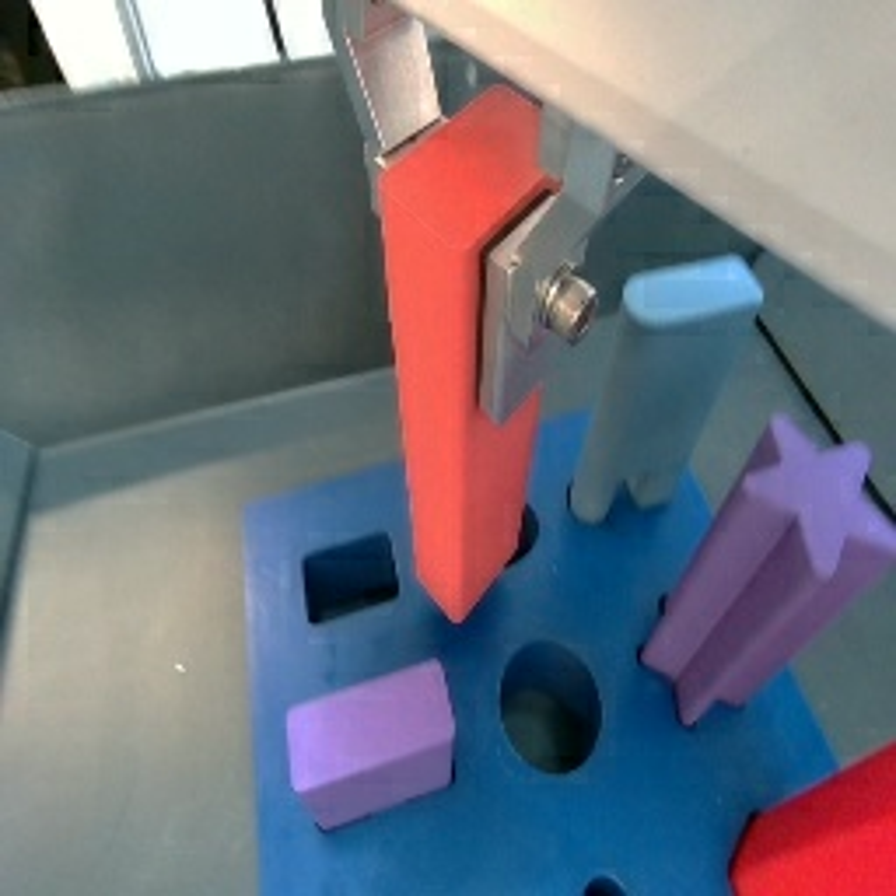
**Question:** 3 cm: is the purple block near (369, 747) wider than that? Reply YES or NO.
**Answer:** YES

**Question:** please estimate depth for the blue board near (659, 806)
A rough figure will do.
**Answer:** About 21 cm

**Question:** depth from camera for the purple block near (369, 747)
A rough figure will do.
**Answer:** About 17 cm

